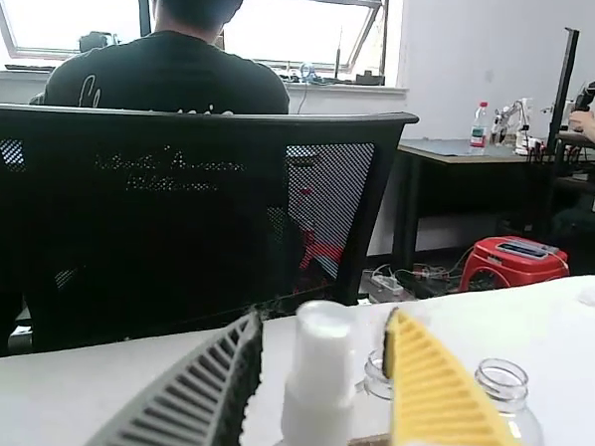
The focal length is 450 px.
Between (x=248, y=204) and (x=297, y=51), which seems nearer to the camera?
(x=248, y=204)

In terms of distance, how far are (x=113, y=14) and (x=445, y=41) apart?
1.479 meters

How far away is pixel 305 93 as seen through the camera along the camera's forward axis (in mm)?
2058

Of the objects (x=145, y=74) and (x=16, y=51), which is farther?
(x=16, y=51)

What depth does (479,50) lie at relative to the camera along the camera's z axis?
7.321 feet

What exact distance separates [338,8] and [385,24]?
233mm

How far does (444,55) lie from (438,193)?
68.7 cm

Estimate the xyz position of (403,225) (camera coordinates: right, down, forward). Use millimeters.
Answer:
(472, 11, 2007)

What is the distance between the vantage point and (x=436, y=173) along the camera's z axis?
6.618 feet

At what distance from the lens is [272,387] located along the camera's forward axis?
0.997ft

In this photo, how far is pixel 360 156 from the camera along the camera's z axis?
49.0cm

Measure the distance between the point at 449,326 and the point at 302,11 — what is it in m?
1.912

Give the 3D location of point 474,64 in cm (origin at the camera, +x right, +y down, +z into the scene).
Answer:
(87.4, -78.6, 224.8)

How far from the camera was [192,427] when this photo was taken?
85mm

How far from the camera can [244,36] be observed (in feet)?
6.420

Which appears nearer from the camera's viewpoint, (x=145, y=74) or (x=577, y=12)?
(x=145, y=74)

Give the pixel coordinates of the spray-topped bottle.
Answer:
[318,388]

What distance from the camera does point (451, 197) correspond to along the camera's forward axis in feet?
6.849
